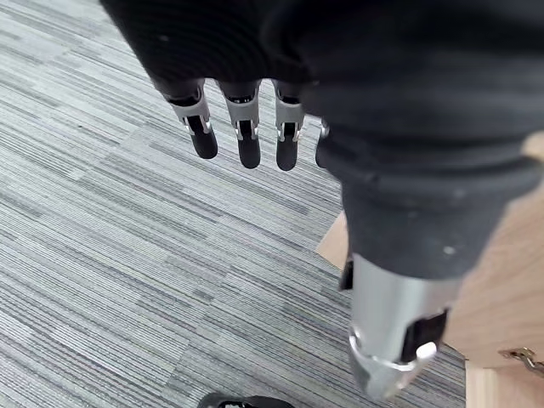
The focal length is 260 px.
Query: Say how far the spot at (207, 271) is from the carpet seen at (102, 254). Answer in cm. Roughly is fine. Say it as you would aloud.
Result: twenty-three centimetres
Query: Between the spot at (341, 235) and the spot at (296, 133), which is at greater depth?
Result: the spot at (341, 235)
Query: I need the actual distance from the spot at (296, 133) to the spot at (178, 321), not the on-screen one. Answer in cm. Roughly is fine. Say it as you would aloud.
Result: fifty-two centimetres
